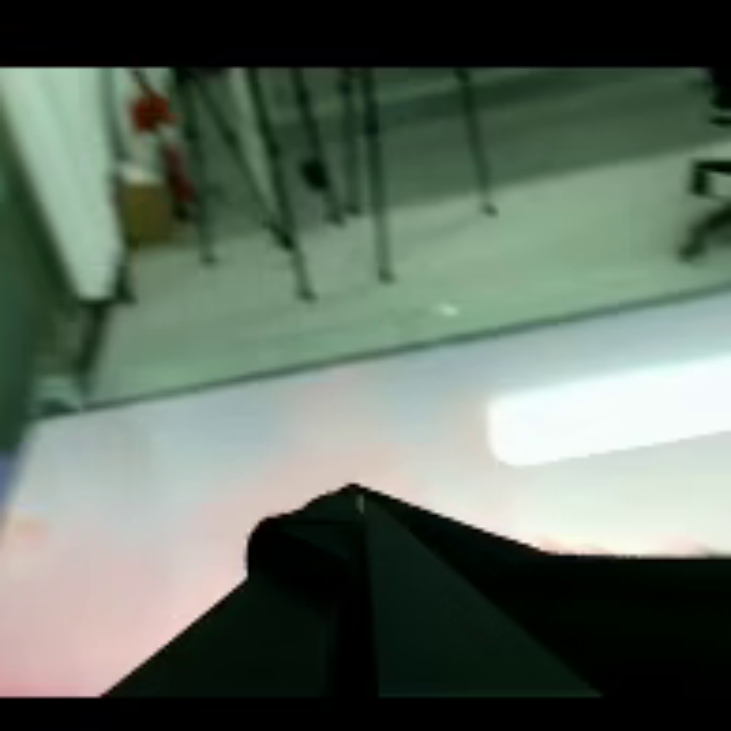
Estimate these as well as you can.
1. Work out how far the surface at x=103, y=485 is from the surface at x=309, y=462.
Roughly 25.0 centimetres
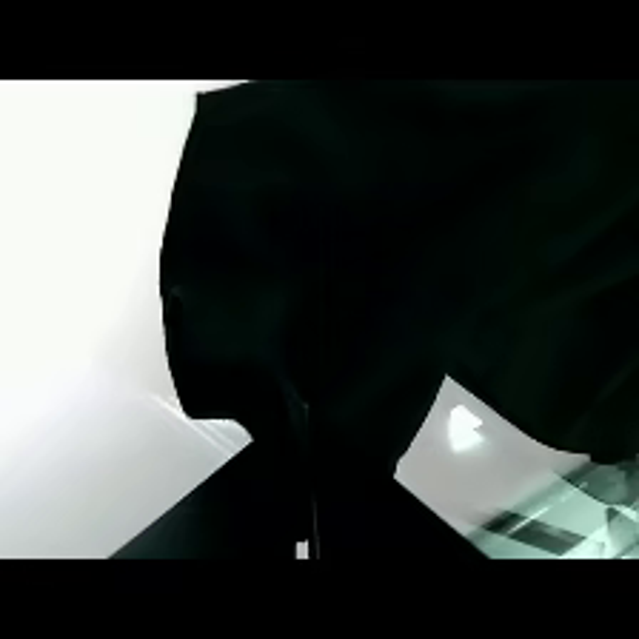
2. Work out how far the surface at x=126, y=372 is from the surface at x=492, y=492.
Roughly 21.0 centimetres
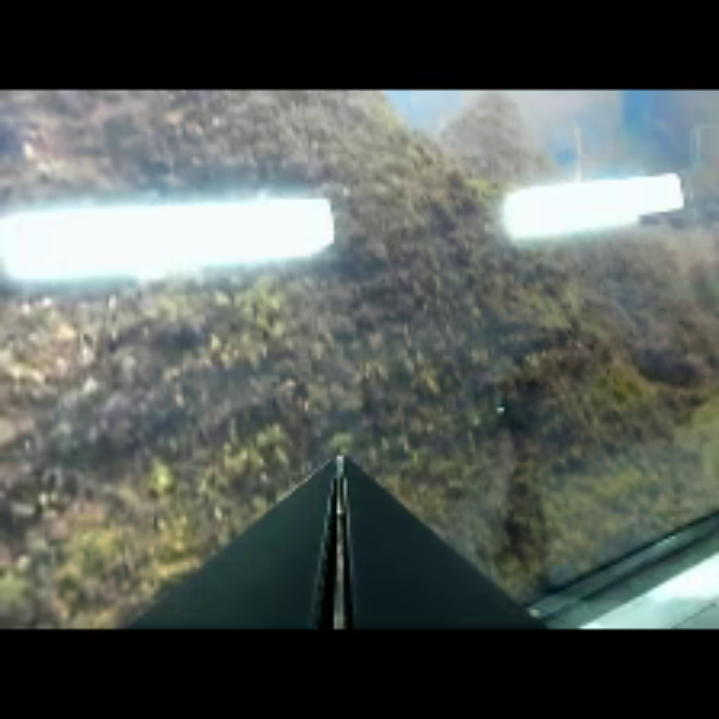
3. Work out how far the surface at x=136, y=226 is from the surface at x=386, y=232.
Roughly 16.7 centimetres
